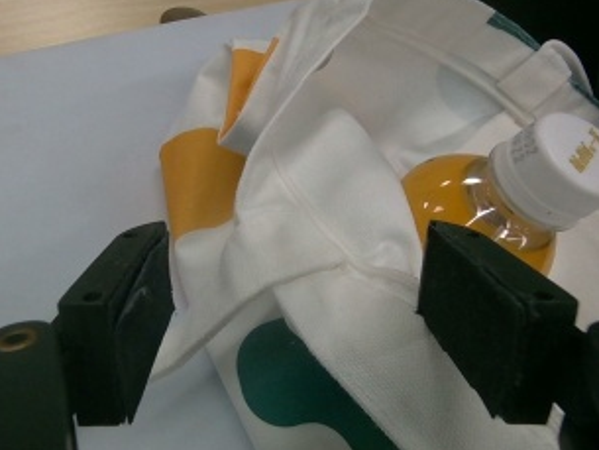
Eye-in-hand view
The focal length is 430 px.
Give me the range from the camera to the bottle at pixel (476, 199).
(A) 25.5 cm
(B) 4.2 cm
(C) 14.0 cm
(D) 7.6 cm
(C)
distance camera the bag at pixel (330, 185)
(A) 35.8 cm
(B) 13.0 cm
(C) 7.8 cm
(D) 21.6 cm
(B)
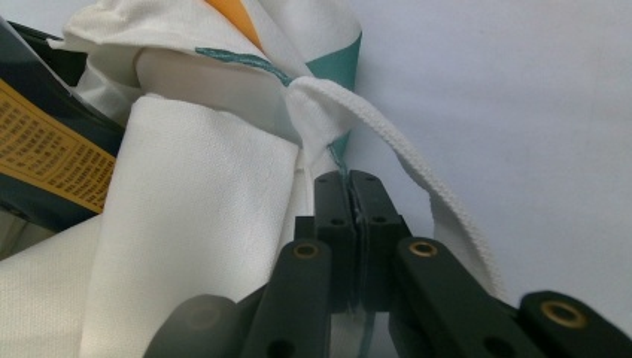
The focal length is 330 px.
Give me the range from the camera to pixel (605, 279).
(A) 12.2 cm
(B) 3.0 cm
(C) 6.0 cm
(A)
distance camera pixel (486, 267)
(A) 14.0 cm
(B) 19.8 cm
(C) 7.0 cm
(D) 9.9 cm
(C)
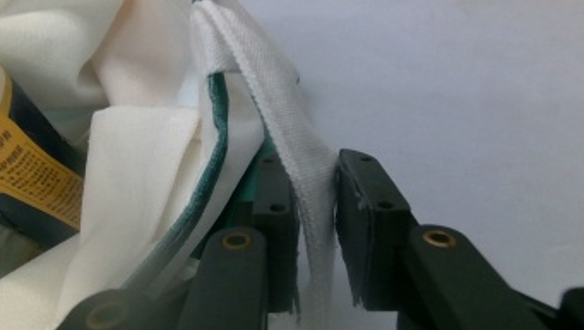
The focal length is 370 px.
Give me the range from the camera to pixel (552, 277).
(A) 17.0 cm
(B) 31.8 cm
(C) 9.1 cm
(A)
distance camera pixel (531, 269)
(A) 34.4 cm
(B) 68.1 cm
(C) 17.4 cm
(C)
